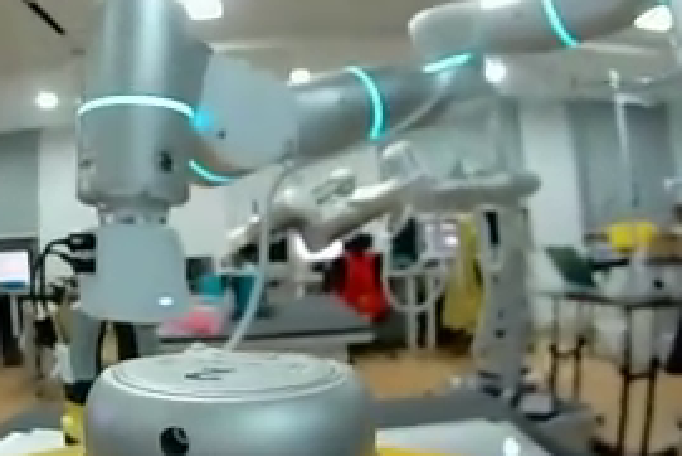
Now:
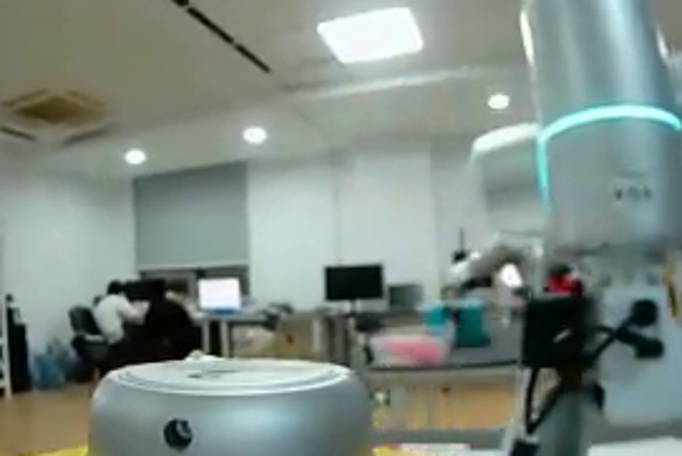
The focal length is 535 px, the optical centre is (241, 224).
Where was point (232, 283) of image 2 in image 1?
[22, 256]
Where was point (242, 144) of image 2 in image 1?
[35, 110]
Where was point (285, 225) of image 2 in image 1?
[74, 195]
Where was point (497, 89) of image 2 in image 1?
[296, 62]
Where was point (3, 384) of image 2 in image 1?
out of view
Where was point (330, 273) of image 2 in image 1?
hidden
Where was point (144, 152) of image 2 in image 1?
out of view
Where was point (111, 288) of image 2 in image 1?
out of view
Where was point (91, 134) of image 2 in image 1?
out of view
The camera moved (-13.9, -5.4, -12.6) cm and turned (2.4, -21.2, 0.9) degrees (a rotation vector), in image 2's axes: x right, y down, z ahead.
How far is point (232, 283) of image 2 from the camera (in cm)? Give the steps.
Match in image 1: (22, 256)
Lens distortion: too large to triangulate
Depth ≈ 566.6 cm
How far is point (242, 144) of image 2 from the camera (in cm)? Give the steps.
Match in image 1: (35, 110)
Lens distortion: too large to triangulate
Depth ≈ 545.4 cm
